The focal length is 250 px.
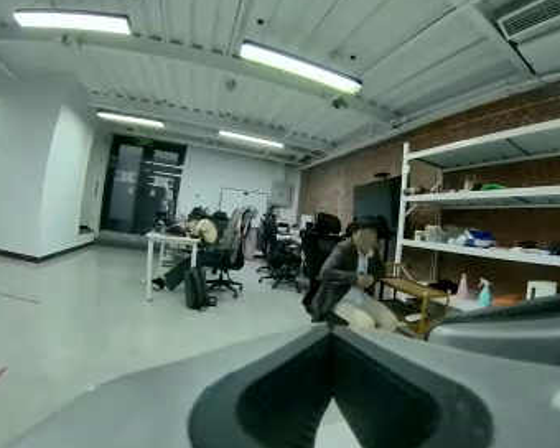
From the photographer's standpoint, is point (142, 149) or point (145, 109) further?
point (142, 149)

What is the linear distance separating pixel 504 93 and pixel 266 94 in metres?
3.048

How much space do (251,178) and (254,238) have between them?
2.167 metres

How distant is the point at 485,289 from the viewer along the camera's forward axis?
54.61 inches

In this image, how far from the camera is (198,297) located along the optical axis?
2.734m

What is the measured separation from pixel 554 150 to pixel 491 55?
3.656 ft

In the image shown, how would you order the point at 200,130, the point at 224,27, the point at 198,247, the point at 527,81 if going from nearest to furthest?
the point at 527,81, the point at 224,27, the point at 198,247, the point at 200,130

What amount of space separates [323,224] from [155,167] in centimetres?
454.4

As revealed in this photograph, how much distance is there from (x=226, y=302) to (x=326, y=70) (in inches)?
110.88

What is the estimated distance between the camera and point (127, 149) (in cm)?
519.1

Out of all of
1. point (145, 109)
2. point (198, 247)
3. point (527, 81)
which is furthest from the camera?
point (145, 109)

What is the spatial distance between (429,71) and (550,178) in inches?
65.68

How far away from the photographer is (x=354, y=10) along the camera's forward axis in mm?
1573

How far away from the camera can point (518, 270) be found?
1543 mm

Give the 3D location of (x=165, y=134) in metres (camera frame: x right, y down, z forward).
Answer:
(-2.451, -1.832, 4.968)

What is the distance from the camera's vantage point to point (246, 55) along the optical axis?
6.344 feet

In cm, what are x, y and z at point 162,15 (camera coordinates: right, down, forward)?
(-123.6, -196.6, 191.5)

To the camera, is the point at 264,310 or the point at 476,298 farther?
the point at 264,310

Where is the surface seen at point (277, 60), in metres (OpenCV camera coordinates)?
(-0.066, -1.439, 1.952)

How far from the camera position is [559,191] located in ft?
2.898

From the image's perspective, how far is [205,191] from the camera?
5.260 m

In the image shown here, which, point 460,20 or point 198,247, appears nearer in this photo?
point 460,20

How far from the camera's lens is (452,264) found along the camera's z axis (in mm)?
2206
